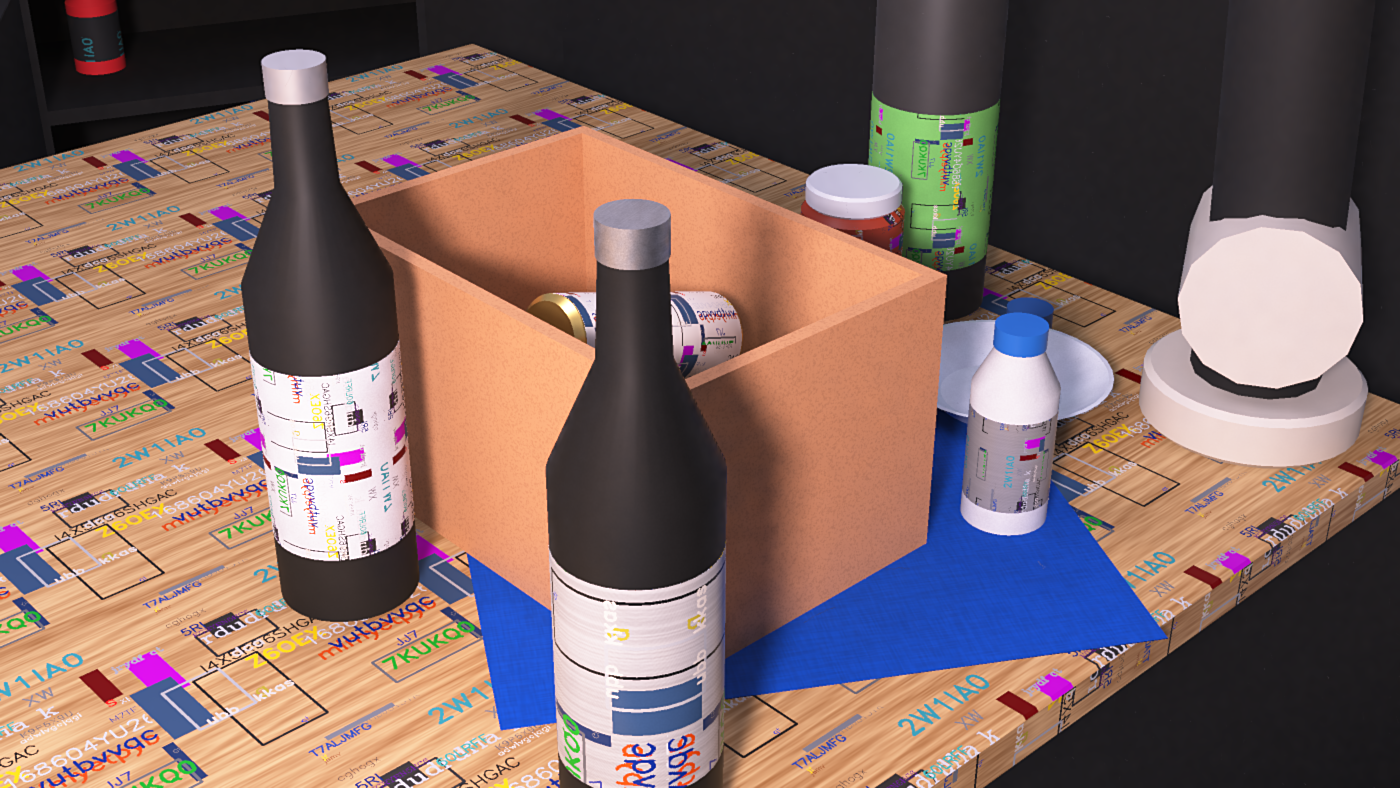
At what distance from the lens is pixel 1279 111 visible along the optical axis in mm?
1037

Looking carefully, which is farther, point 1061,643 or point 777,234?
point 777,234

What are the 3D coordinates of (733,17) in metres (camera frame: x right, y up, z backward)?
(0.032, 0.357, -1.720)

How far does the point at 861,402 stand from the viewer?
94.9cm

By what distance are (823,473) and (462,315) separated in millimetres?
206

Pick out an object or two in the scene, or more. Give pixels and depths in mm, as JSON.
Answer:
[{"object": "bottle", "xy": [637, 538], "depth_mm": 732}]

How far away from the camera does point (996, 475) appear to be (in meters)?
1.033

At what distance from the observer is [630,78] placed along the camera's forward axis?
186.4 centimetres

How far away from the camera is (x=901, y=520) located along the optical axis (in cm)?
101.6

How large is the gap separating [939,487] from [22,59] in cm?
123.3

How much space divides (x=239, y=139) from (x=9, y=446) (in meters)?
0.529

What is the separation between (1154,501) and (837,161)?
0.674 metres

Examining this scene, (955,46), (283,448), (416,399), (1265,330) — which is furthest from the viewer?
(955,46)

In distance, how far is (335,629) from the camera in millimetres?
970

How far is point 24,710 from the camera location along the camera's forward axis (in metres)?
0.910

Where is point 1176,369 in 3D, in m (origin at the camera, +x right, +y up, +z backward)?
(0.303, 0.016, -1.156)

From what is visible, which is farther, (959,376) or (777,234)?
(959,376)

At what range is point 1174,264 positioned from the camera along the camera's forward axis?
1439mm
